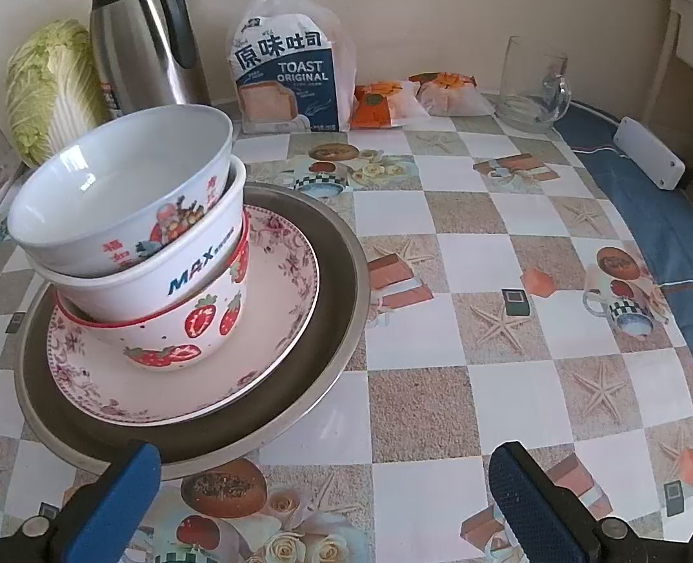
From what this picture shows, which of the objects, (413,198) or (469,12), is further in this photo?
(469,12)

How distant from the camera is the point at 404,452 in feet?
0.705

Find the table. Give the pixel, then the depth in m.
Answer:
(431,388), 0.241 m

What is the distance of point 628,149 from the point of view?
0.440 meters

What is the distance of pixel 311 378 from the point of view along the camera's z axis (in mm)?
180

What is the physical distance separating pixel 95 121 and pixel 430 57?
0.473 metres

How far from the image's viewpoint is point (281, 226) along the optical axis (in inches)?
10.49

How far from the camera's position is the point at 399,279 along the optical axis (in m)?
0.300

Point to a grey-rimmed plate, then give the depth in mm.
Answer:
(347,285), 222 mm

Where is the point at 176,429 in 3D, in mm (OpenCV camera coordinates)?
(-80, 68, 165)

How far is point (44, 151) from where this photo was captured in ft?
1.268

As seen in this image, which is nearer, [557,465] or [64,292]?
[64,292]

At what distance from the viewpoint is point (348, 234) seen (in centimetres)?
25.1

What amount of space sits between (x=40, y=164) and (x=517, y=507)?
1.968 ft

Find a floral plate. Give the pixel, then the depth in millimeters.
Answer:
[276, 310], 239 millimeters

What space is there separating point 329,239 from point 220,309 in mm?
91

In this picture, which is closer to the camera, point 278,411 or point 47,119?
point 278,411

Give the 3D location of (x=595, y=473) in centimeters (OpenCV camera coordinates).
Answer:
(16.3, 11.7, 19.5)

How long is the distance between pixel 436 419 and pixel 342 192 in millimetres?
228

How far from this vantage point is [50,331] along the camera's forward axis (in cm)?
20.0
